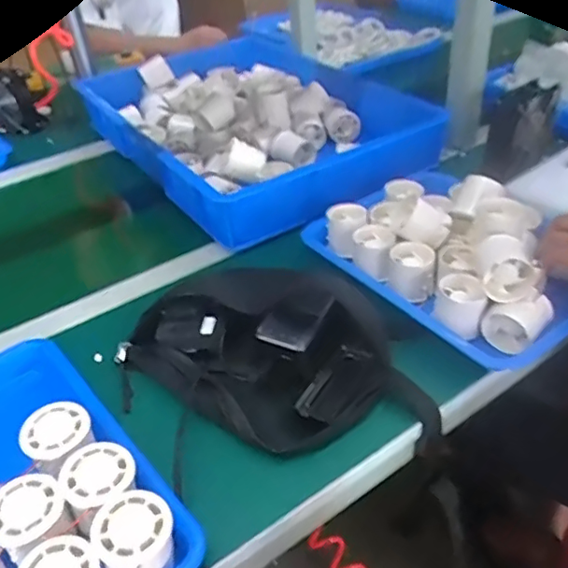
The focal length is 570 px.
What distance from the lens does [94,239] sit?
1648 millimetres

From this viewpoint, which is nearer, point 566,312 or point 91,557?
point 91,557

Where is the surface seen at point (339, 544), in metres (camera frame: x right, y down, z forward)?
(0.104, 0.489, 1.077)

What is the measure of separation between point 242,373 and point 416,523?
0.355m

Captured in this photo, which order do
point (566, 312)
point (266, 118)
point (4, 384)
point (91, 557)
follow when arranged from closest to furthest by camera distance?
point (91, 557), point (4, 384), point (566, 312), point (266, 118)

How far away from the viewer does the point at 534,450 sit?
3.469 feet

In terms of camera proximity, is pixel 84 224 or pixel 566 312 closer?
pixel 566 312

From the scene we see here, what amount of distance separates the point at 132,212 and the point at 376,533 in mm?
833

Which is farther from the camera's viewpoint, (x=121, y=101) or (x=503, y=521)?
(x=121, y=101)

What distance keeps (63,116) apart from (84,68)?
10.6cm

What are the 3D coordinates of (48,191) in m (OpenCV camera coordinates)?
(-0.642, -0.253, 1.560)

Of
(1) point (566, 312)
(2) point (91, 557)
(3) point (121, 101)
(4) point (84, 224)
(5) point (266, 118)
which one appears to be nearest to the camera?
(2) point (91, 557)

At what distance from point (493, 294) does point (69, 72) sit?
3.184 ft

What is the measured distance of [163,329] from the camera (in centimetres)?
61.6

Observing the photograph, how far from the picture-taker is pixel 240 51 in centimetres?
123.7

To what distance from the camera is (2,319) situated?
179.4cm

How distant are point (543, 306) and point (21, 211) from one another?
56.82 inches

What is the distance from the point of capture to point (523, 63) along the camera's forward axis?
3.772 feet

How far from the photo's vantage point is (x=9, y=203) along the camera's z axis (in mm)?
1587

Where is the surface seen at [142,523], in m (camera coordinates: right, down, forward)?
(-0.105, 0.178, 0.427)

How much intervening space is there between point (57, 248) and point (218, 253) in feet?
3.504

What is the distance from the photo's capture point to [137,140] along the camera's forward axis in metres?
0.938

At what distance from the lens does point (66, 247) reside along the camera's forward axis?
5.516 feet
